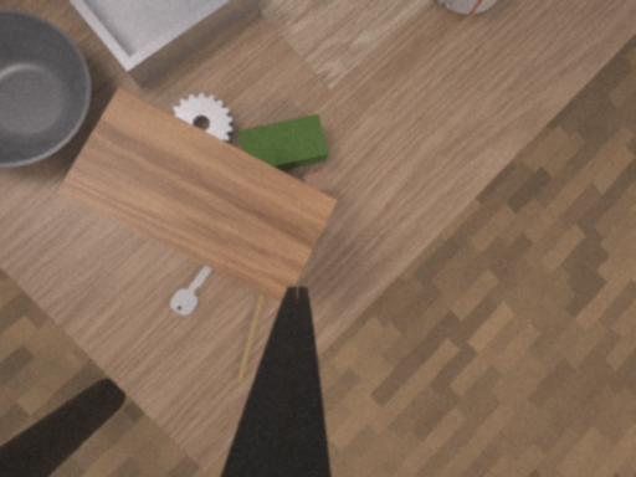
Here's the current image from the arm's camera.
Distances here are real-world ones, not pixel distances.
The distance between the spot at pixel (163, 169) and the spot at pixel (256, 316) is 16.2 centimetres.
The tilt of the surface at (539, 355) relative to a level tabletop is 0°.
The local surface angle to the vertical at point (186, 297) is 89°.
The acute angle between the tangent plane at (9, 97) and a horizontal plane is 0°.
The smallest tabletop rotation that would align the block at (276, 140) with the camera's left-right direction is 14°.
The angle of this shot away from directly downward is 8°.
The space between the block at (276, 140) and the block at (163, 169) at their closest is 0.8 centimetres.
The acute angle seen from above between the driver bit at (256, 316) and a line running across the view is 76°.
